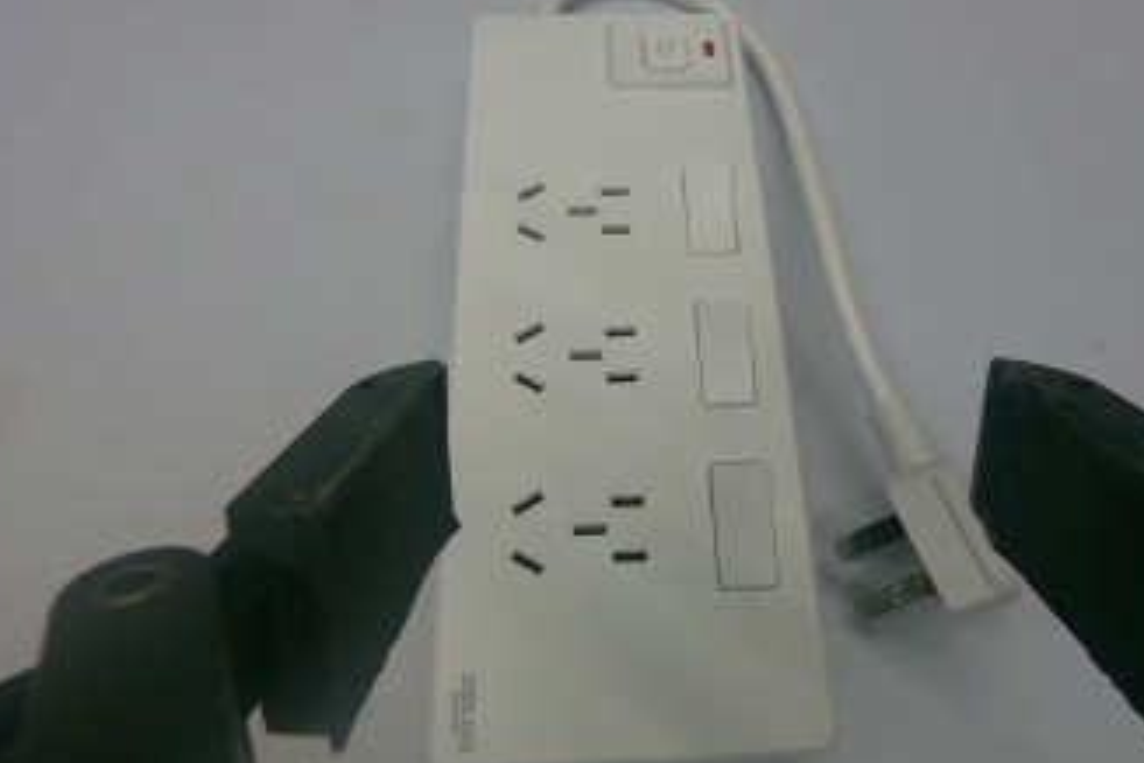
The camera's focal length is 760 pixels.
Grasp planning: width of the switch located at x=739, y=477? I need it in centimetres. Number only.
1.3
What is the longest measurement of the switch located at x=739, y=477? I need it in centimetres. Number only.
2.9
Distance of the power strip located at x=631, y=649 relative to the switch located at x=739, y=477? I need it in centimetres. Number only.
4.6
